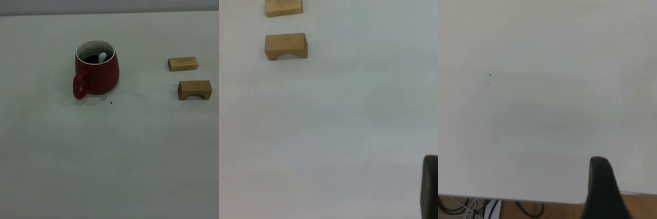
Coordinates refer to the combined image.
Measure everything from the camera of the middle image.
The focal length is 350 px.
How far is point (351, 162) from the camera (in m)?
0.47
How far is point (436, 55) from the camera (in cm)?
54.8
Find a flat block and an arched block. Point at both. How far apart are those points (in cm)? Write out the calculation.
Flat block: at (283, 6), depth ≈ 59.1 cm
Arched block: at (286, 46), depth ≈ 53.5 cm
Difference in the image plane ≈ 7.4 cm
Depth difference = 59.1 − 53.5 = 5.6 cm
Straight-line distance = √(difference in the image plane² + depth difference²) = √(7.4² + 5.6²) = 9.3 cm
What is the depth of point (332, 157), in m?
0.47
